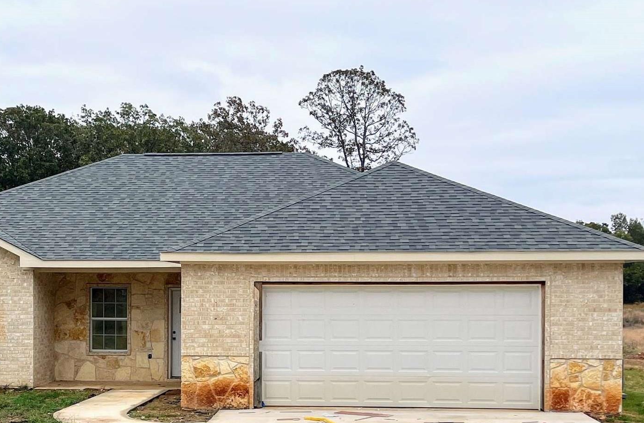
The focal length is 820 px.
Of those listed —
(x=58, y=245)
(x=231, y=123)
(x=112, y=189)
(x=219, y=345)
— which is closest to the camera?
(x=219, y=345)

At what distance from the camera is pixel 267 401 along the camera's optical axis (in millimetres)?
14290

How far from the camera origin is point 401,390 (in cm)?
1423

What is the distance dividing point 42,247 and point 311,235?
608 cm

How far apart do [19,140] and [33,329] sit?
94.4 ft

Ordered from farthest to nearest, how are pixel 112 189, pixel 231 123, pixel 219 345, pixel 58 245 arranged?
1. pixel 231 123
2. pixel 112 189
3. pixel 58 245
4. pixel 219 345

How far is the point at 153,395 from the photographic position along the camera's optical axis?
15.3m

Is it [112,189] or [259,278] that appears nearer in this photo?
[259,278]

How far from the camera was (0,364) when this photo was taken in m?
16.0

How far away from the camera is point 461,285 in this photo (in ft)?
47.0

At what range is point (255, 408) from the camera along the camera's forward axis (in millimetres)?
14043

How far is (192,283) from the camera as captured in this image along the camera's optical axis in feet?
46.7

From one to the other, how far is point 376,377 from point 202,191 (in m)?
8.11

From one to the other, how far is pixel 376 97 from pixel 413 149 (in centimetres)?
378

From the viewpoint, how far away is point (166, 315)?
691 inches

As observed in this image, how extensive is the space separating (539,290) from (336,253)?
140 inches

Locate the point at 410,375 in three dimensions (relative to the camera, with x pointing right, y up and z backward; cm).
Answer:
(153, -288, -1423)

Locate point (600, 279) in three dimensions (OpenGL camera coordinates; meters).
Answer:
(4.66, -1.16, -14.08)

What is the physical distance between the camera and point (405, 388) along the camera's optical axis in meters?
14.2

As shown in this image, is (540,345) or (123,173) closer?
(540,345)

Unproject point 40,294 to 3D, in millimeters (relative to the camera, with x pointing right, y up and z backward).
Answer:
(-5912, -1741, -16651)

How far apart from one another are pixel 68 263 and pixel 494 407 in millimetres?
8641

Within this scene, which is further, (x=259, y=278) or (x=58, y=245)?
(x=58, y=245)
